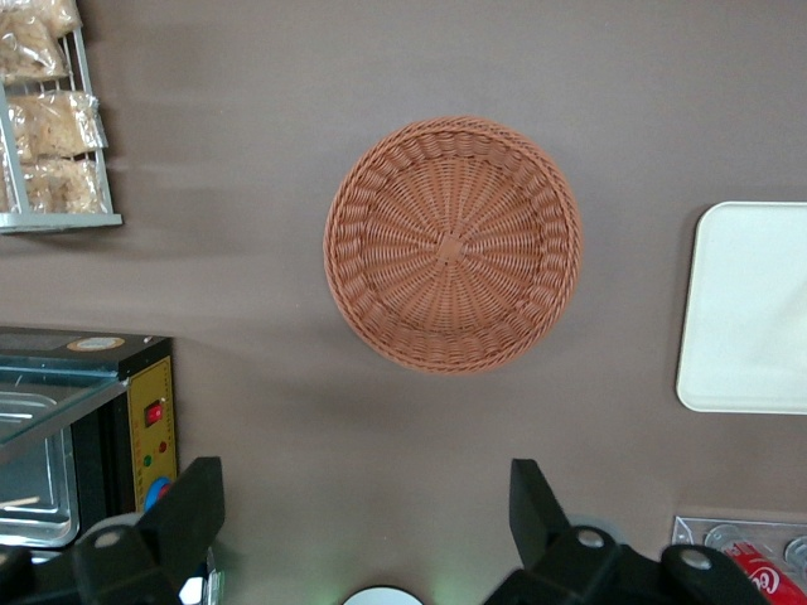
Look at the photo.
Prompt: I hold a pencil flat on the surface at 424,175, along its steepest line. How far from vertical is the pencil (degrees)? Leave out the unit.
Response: 85

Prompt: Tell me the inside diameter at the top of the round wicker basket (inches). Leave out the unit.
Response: 10.8

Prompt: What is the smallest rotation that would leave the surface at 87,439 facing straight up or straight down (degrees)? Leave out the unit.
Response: 12

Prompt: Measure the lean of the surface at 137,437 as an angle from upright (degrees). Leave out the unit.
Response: 2

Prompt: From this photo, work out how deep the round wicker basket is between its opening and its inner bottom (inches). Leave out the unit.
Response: 1.9

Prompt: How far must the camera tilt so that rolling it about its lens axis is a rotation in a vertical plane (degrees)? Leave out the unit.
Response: 79

